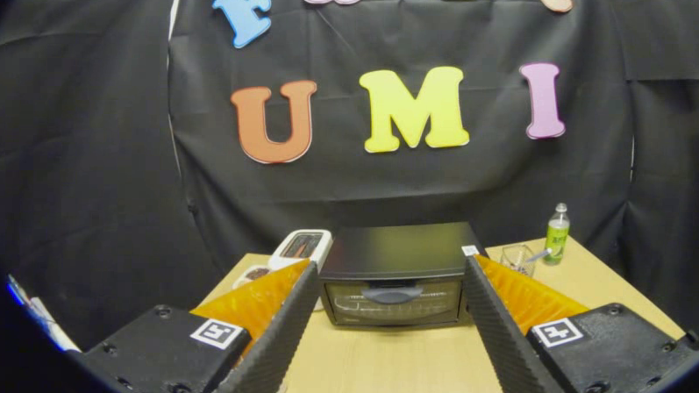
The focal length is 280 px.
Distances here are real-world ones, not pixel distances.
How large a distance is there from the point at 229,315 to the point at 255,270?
2.603 feet

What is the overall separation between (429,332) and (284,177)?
2.400ft

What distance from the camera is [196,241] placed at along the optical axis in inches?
43.23

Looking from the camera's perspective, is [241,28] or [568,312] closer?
[568,312]

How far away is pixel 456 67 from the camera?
815 mm

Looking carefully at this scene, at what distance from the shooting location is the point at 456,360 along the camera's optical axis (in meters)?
0.427

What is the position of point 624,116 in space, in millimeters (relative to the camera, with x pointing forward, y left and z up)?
(670, -1083, 312)

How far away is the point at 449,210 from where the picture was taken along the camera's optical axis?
0.932 metres

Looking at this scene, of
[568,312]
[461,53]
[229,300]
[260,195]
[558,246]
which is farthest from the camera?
[260,195]

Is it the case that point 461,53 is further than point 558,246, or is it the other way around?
point 461,53

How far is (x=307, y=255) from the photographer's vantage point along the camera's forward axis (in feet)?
2.104

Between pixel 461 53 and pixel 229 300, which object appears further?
pixel 461 53

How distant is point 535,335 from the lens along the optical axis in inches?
2.54

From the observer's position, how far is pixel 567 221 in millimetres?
587

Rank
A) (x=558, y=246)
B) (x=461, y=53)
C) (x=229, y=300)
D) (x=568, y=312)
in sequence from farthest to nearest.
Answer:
(x=461, y=53)
(x=558, y=246)
(x=229, y=300)
(x=568, y=312)

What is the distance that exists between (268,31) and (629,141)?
1.562m

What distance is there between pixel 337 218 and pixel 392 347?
1.908 ft

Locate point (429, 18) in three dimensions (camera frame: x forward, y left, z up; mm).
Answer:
(768, -260, 704)

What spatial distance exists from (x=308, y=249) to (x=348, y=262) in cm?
15.9

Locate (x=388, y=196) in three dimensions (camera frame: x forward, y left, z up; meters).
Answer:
(0.951, -0.132, -0.003)

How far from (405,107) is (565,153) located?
632mm

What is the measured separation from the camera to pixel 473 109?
0.841 m

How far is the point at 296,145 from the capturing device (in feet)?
3.147
